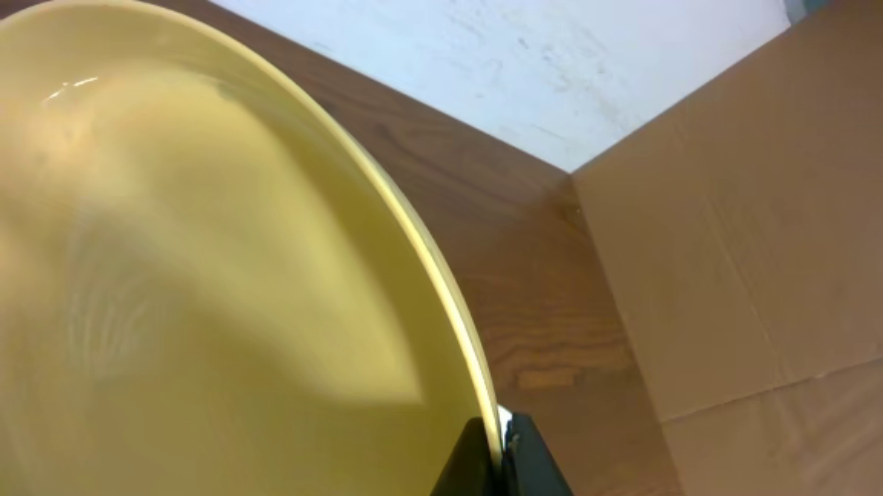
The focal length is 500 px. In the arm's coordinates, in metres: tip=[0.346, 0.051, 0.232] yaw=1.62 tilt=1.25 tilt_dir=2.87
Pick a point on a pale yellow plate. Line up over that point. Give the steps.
Pale yellow plate: at (247, 381)
Spot straight below the gripper: (400, 485)
Error right in the image ≈ -0.032 m
Error up in the image ≈ 0.021 m
Image right, in the arm's axes = (cos(yaw), sin(yaw)) = (cos(1.62), sin(1.62)) = (-0.049, 0.999)
Image up, in the arm's axes = (-sin(yaw), cos(yaw)) = (-0.999, -0.049)
Move = error right · image right + error up · image up = -0.032 · (-0.049, 0.999) + 0.021 · (-0.999, -0.049) = (-0.019, -0.033) m
Target = tip + move = (0.346, 0.051) + (-0.019, -0.033) = (0.327, 0.018) m
Distance to move = √((-0.019)² + (-0.033)²) = 0.038 m
Lined up to begin with (within 0.02 m)? 0.038 ≥ 0.02, so no
